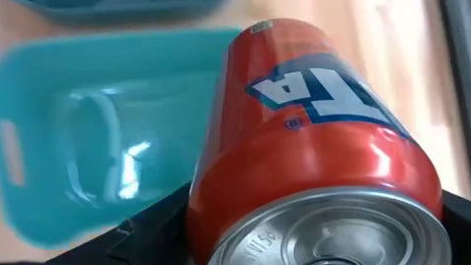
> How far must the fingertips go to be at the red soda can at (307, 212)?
I estimate 47 mm.
